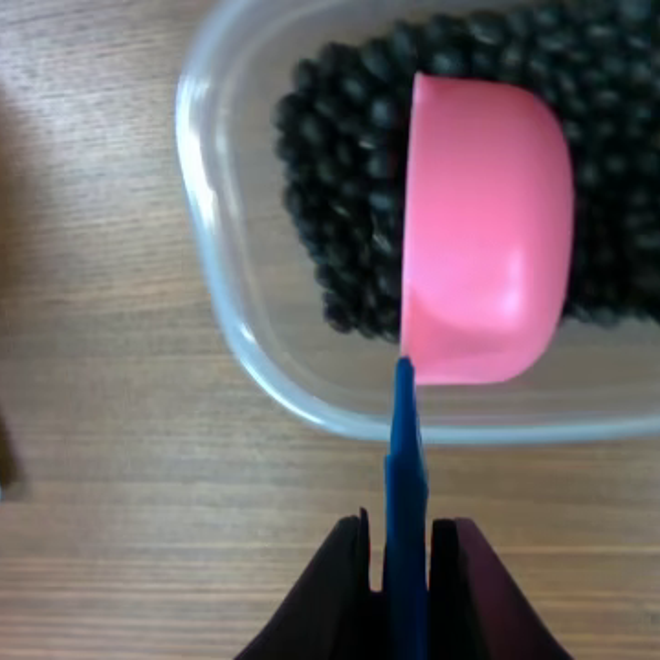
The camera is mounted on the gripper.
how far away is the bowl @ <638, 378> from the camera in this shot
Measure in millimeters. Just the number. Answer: 222
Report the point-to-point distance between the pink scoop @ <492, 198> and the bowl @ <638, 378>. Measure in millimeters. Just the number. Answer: 113
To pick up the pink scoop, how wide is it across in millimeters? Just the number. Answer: 43
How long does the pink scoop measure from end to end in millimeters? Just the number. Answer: 77
